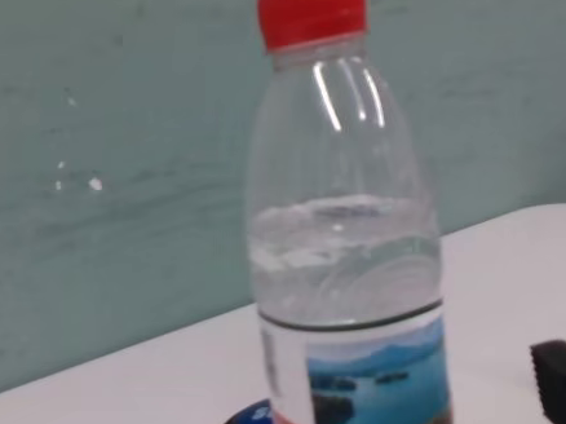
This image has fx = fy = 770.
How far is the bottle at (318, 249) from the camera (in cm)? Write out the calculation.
Actual size: about 6.1 cm
Edges: (250, 260), (439, 231)
Apparent size = sqrt((439 - 250)^2 + (260 - 231)^2) = 191 px
Distance from the camera = focal length * actual size / apparent size = 770 * 6.1 / 191 = 24.6 cm
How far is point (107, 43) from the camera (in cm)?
52.2
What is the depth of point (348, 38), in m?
0.235
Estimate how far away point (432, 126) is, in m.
0.690
